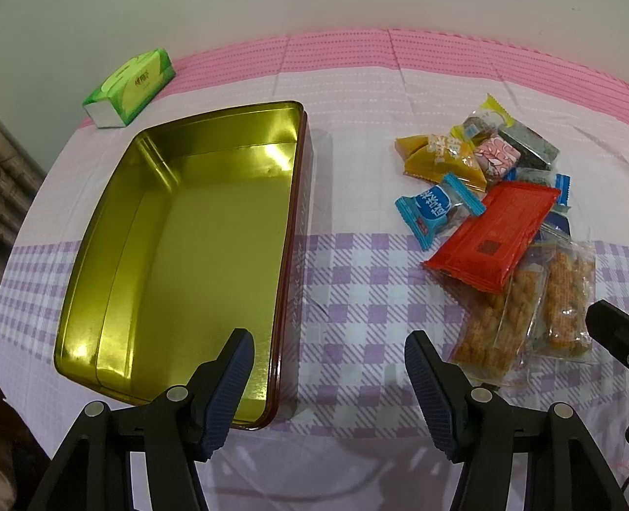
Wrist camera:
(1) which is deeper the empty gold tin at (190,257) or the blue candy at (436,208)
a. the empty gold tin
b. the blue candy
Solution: a
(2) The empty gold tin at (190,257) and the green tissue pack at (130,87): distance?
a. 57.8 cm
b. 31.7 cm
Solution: b
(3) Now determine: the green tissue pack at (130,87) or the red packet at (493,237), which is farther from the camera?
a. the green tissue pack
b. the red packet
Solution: a
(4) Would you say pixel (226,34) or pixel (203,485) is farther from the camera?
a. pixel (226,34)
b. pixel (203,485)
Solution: a
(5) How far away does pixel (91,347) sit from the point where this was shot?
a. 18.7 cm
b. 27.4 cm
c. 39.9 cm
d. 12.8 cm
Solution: a
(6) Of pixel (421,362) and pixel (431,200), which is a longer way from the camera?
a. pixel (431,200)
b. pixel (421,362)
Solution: a
